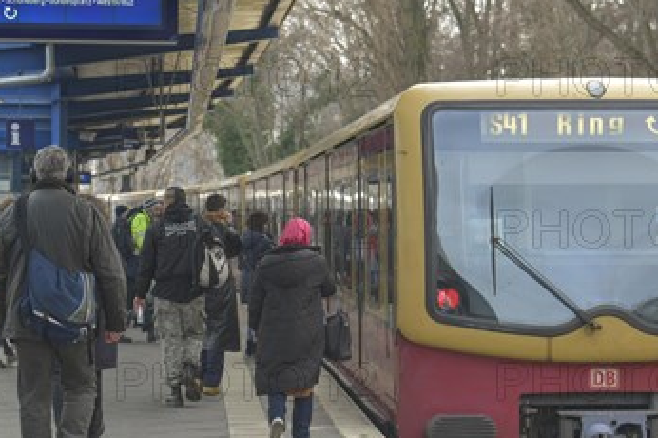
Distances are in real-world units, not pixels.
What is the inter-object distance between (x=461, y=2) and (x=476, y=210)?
30708 millimetres

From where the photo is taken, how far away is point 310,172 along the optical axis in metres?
18.6

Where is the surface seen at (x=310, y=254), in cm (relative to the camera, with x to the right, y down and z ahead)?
(-11, 21, 1119)

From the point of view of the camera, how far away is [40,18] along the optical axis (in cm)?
1685

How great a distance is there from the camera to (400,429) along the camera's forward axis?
10.1 metres

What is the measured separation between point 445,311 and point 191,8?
571 inches

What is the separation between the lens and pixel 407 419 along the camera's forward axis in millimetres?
10031

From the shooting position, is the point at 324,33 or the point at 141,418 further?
the point at 324,33

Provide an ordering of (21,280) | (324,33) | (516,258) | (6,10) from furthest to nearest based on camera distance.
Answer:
(324,33)
(6,10)
(516,258)
(21,280)

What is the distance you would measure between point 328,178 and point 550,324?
6398 mm

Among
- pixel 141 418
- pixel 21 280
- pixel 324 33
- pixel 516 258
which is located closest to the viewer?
pixel 21 280

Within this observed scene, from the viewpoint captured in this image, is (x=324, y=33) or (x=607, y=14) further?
(x=324, y=33)

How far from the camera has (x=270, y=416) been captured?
1104cm

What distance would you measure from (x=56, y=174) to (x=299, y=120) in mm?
51799

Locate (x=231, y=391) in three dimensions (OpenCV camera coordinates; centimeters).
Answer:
(-78, 138, 1498)

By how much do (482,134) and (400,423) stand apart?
1.63m

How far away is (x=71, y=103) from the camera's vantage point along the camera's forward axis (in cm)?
3728

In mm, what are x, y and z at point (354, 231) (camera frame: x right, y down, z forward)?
(186, 90, 13579)

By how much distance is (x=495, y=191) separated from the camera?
10.2 m

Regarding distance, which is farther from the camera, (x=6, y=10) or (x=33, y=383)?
(x=6, y=10)

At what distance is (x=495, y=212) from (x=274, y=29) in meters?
16.9

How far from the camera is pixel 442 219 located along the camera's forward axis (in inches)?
400

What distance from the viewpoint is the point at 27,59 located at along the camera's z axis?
27518mm
